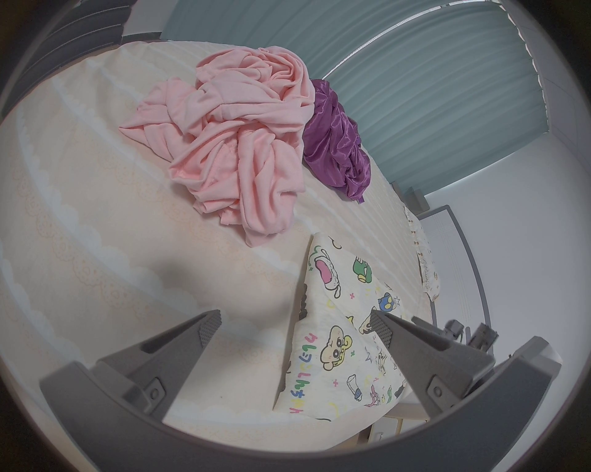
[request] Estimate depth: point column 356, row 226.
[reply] 356 mm from the camera.
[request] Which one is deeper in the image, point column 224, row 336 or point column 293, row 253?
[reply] Point column 293, row 253 is the farther one.
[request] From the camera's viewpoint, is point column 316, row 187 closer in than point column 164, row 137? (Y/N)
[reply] N
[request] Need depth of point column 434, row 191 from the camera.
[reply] The camera is 1450 mm from point column 434, row 191.
